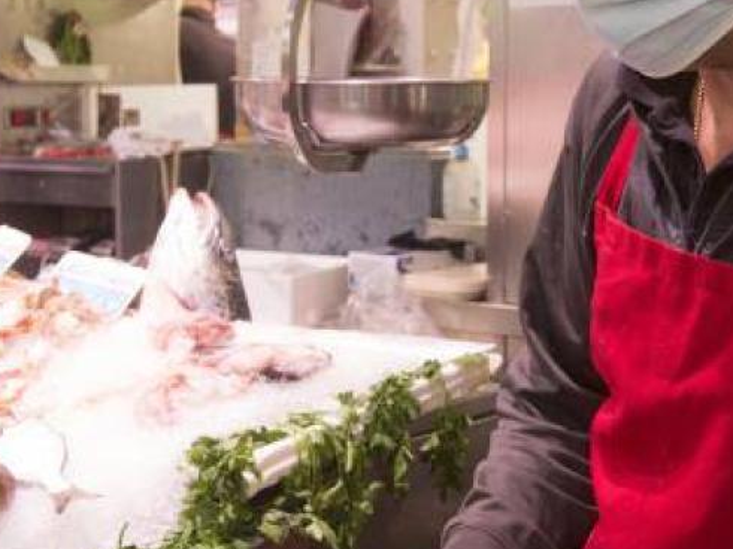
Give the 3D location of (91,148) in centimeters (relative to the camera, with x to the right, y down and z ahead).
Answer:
(-100, -46, 490)

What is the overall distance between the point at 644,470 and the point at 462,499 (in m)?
0.79

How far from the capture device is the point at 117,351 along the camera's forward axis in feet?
6.98

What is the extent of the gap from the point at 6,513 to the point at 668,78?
0.90 m

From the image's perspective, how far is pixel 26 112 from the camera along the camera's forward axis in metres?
4.98

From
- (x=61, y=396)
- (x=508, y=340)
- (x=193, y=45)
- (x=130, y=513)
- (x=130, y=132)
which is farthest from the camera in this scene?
(x=193, y=45)

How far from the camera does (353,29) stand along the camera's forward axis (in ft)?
11.9

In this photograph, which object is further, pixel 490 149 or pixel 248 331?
pixel 490 149

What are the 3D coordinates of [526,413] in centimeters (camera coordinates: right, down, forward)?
(20, 17, 169)

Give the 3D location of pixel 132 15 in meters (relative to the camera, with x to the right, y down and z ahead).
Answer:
(-0.95, -1.05, 5.38)

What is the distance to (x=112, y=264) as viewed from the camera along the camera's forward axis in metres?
2.44

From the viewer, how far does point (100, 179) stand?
4.53m

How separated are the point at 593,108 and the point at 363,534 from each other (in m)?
0.74

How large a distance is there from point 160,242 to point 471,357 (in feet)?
1.99

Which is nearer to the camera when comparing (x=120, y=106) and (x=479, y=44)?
(x=479, y=44)

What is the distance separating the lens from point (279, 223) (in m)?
4.33

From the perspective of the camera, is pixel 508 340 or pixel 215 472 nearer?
pixel 215 472

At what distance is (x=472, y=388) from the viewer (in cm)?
219

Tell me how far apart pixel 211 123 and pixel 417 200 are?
5.22 ft

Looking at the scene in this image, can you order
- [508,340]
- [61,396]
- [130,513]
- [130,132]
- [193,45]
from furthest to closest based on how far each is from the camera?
[193,45] → [130,132] → [508,340] → [61,396] → [130,513]

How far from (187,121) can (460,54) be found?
91.6 inches

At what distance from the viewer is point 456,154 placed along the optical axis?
3.93m

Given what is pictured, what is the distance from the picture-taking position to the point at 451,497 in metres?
2.16
